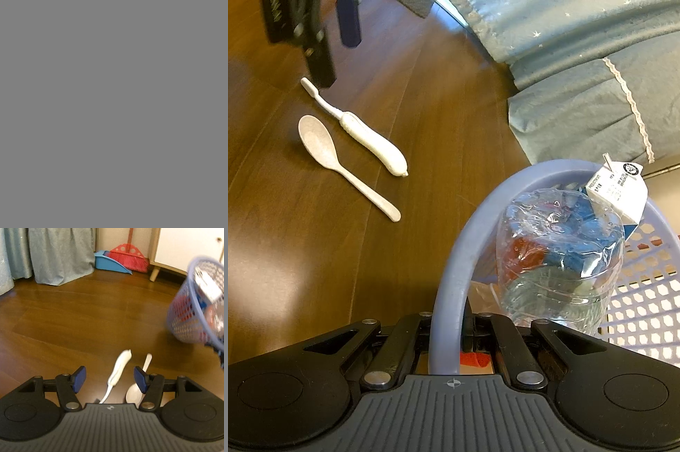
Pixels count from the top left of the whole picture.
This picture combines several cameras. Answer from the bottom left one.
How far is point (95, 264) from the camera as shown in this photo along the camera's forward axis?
719mm

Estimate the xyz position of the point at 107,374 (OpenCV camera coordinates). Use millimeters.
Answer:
(-11, 84, 309)

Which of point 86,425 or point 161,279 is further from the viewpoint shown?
point 161,279

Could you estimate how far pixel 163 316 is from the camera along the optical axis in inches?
18.58

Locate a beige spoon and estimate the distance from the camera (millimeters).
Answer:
[135, 393], 264 millimeters

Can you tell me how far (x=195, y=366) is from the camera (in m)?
0.334

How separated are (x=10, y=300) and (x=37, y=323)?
322 mm

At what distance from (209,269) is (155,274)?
1.521 ft

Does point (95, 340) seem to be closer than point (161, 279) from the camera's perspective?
Yes

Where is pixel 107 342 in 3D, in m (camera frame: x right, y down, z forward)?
(-0.012, 0.008, 0.371)

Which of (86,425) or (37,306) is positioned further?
(37,306)

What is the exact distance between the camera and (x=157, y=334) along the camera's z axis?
407 mm

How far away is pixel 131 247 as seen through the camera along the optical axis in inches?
26.77

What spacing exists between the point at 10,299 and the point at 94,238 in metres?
0.578

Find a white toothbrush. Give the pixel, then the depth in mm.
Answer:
(120, 367), 305 mm

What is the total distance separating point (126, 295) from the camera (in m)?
0.545

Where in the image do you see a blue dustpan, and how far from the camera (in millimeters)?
(108, 262), 687 millimeters

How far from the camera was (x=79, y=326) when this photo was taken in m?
0.405

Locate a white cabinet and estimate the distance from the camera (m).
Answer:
(188, 245), 0.432 m

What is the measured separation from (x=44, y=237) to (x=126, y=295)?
0.499m

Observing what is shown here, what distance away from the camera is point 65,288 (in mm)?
564
